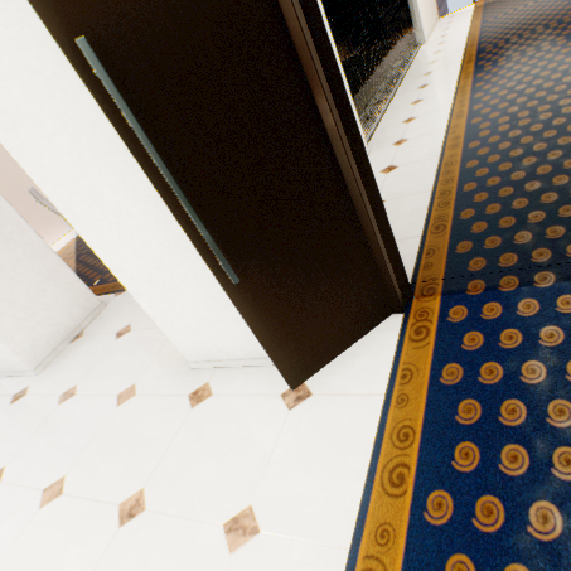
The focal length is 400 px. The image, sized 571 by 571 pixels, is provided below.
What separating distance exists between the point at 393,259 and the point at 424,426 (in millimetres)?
988

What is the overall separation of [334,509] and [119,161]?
1836mm

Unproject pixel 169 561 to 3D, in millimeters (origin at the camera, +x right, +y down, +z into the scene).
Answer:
(-525, 1269, 1805)

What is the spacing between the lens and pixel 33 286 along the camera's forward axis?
420 centimetres

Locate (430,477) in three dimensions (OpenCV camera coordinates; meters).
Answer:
(0.60, 0.79, 1.55)

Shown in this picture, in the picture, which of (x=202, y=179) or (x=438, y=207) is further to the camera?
(x=438, y=207)

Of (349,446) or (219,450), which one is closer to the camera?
(349,446)

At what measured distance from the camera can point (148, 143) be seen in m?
1.59

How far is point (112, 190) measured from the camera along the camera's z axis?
214 centimetres

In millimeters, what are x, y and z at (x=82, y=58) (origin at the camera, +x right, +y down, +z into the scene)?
(-666, -748, 1499)

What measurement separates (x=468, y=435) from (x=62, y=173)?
2.30m

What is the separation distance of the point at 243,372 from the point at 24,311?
2623 mm

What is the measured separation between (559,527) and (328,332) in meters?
1.38

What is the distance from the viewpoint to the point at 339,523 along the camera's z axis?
158 centimetres

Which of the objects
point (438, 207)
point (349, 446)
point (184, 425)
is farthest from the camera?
point (438, 207)

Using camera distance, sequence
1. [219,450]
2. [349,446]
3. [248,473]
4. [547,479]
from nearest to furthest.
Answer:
[547,479]
[349,446]
[248,473]
[219,450]

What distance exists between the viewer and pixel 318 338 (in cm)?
227

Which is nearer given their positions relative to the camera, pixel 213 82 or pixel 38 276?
pixel 213 82

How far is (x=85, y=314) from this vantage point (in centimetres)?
457

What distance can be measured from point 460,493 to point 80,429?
268 centimetres

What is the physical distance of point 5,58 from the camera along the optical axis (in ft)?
6.15

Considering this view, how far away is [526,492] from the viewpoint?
1337 mm

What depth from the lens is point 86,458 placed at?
2704 millimetres
